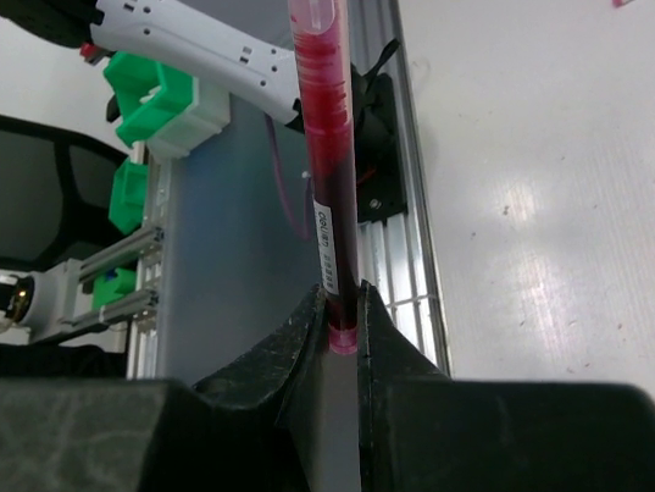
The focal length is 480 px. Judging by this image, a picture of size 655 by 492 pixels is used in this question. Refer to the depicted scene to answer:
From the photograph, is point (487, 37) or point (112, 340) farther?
point (112, 340)

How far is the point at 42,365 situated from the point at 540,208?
97.3 cm

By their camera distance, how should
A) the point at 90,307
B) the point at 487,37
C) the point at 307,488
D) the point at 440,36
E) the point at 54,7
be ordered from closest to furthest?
the point at 307,488 < the point at 54,7 < the point at 487,37 < the point at 440,36 < the point at 90,307

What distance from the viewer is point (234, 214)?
2.512ft

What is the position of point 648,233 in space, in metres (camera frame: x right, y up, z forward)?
(0.271, 0.010, 0.384)

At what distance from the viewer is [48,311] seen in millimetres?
972

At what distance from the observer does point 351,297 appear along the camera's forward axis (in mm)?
128

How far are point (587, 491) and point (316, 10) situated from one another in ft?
0.24

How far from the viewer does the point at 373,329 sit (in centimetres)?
10.3

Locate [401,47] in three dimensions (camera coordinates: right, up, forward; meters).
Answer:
(0.099, 0.265, 0.626)

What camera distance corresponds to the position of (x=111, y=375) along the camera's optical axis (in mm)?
1010

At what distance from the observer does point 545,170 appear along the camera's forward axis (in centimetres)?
45.7

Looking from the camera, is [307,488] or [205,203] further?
[205,203]

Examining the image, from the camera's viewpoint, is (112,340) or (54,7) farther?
(112,340)

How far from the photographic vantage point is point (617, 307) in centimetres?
38.6

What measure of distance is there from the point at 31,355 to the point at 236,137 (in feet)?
2.02

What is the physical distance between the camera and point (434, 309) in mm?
500

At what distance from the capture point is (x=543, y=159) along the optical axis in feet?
1.51

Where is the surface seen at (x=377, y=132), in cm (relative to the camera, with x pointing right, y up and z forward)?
(5.9, 13.4, 55.9)

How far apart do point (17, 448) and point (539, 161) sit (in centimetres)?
49.8

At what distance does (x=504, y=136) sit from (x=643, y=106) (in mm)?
131

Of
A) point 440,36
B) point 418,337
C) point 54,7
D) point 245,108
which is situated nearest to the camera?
point 54,7

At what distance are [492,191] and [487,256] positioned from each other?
0.232 feet
